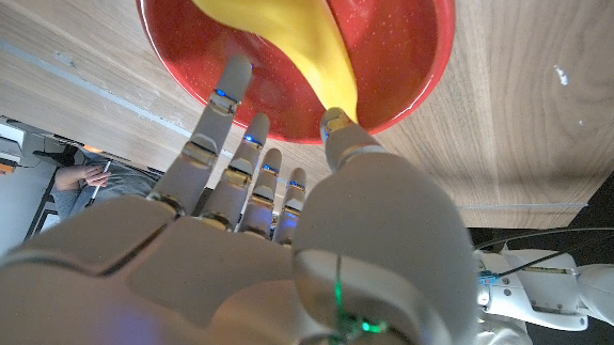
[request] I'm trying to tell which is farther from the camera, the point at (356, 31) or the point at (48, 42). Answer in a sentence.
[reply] The point at (48, 42), it's more distant.
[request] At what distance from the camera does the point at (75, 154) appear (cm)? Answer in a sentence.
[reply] The depth is 126.4 cm.
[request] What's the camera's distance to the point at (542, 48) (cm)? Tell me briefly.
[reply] 17.3 cm.
